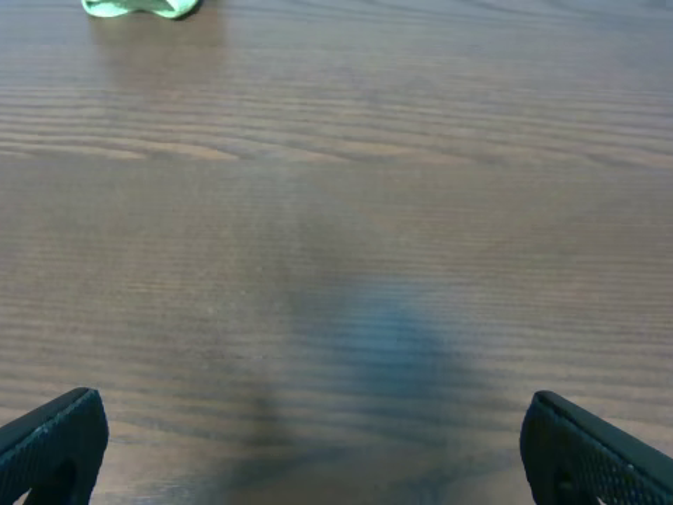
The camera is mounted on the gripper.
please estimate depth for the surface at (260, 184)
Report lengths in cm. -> Close to 28.7 cm.
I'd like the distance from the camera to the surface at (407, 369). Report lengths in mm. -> It's about 221 mm away.
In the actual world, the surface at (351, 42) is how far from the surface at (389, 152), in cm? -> They're about 14.4 cm apart.
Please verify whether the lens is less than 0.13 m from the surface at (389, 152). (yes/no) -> No
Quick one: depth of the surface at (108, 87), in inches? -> I'd estimate 13.3 in.
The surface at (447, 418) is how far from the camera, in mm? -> About 209 mm from the camera.
